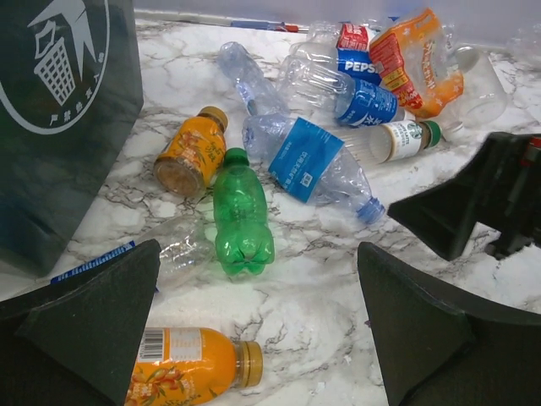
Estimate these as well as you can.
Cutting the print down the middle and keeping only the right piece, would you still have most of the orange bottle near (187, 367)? No.
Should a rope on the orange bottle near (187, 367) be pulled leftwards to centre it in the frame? No.
